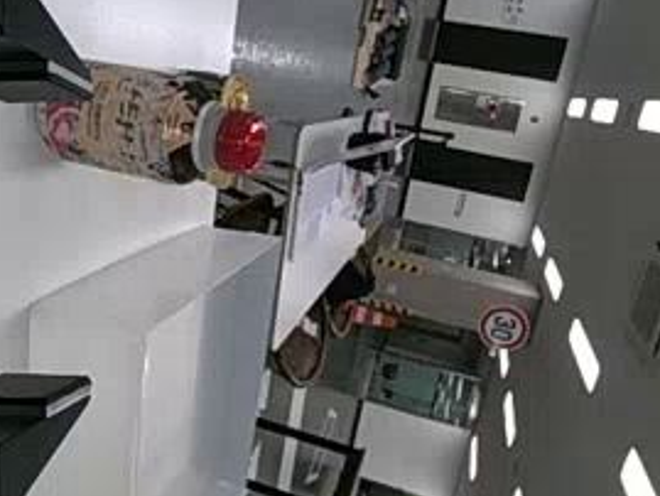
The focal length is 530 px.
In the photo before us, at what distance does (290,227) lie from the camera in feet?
4.28

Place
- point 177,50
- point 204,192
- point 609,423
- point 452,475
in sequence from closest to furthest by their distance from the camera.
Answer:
1. point 177,50
2. point 204,192
3. point 609,423
4. point 452,475

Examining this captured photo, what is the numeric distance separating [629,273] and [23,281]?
5.27 m

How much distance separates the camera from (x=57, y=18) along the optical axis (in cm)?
31.5

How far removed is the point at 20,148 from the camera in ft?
1.02

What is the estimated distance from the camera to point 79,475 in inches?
14.34

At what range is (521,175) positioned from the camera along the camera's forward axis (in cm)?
886.9

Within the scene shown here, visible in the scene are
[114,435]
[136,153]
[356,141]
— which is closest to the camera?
[136,153]

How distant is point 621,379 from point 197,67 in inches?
189.39

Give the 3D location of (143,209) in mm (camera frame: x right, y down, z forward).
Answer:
(-161, -33, 455)

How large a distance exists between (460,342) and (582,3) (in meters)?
6.31

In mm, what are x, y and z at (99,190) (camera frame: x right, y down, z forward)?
(-171, -43, 391)

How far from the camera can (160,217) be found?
1.593ft

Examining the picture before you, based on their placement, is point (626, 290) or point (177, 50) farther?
point (626, 290)

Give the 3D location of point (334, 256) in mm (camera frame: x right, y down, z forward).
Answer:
(16, 30, 1903)

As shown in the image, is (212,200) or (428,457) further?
(428,457)

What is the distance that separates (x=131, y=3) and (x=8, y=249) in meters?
0.19

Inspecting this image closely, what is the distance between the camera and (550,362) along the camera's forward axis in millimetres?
6489

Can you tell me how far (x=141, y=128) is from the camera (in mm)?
291

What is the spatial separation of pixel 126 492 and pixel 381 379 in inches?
418.88

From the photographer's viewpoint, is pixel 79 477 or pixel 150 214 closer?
pixel 79 477

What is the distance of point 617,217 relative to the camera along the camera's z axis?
5.33 m

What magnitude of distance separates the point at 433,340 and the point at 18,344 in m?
10.78
